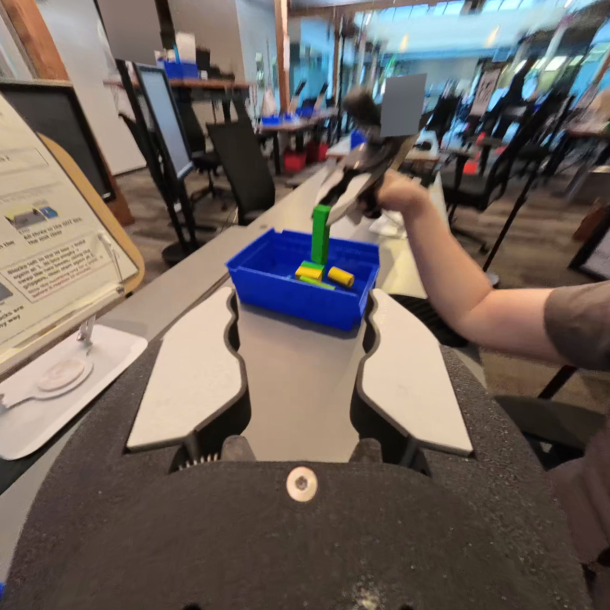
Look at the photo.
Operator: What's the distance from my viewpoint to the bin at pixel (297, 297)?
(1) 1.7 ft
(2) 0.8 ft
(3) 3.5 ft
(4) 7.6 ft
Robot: (1) 1.7 ft
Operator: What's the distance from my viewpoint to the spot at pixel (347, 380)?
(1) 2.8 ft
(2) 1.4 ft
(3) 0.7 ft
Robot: (2) 1.4 ft
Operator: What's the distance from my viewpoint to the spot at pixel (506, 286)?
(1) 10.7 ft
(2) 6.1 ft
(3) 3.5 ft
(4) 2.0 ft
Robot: (2) 6.1 ft
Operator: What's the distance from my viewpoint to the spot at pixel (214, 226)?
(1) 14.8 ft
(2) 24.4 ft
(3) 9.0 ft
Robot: (3) 9.0 ft
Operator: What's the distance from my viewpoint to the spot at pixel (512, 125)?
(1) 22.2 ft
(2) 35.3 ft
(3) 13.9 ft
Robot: (3) 13.9 ft
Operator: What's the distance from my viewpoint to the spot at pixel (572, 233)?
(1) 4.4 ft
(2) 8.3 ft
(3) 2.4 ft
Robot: (2) 8.3 ft
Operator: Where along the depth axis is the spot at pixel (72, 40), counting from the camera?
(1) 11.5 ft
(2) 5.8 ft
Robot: (1) 11.5 ft
